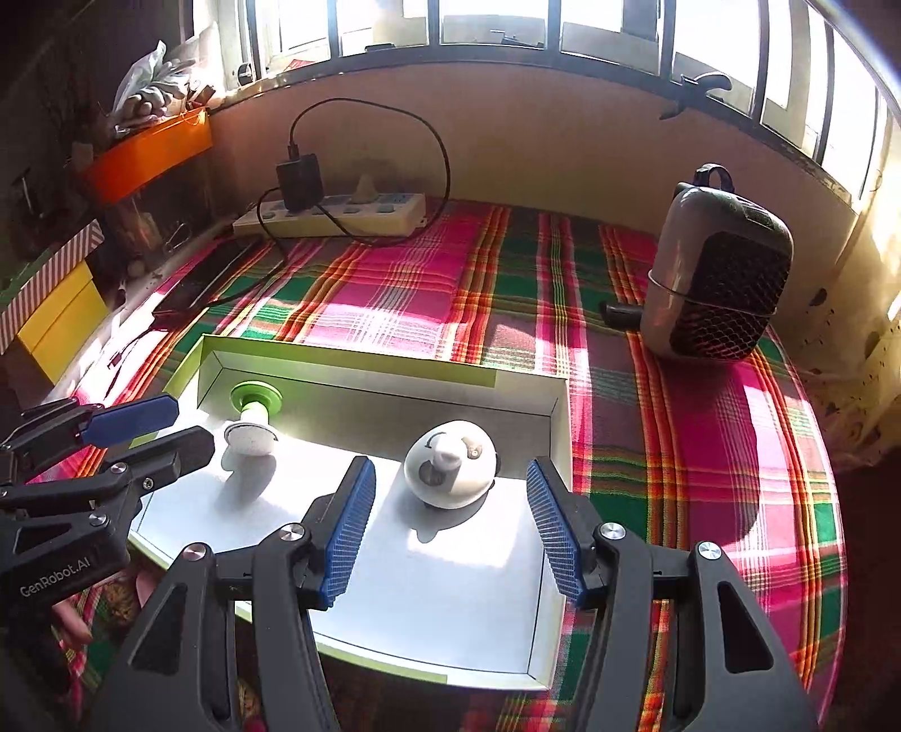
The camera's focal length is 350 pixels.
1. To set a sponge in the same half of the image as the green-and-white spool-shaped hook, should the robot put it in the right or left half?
left
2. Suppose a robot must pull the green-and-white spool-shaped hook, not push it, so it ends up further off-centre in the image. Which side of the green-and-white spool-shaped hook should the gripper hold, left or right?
left
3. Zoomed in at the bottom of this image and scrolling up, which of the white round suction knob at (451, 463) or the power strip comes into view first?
the white round suction knob
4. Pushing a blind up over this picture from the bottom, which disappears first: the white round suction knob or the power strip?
the white round suction knob
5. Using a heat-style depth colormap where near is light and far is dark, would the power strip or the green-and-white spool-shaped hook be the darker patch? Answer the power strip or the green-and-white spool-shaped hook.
the power strip
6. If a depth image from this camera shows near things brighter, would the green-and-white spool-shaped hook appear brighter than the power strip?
yes
